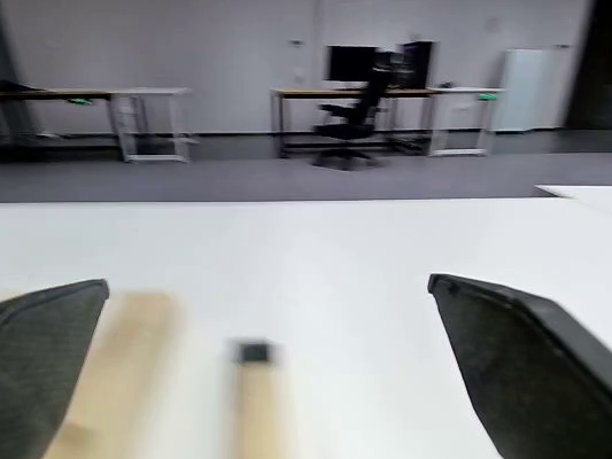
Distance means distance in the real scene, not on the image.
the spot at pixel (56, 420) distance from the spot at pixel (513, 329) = 3.7 in
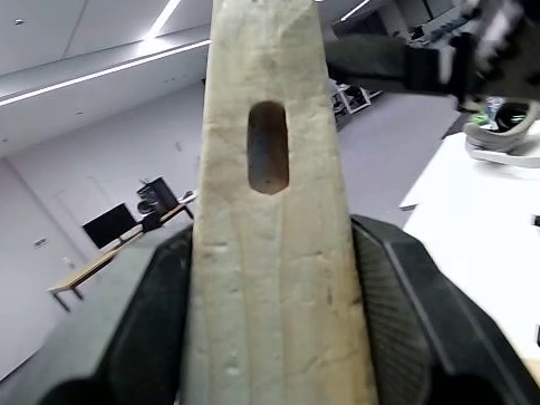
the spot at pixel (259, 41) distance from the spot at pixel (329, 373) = 3.6 in
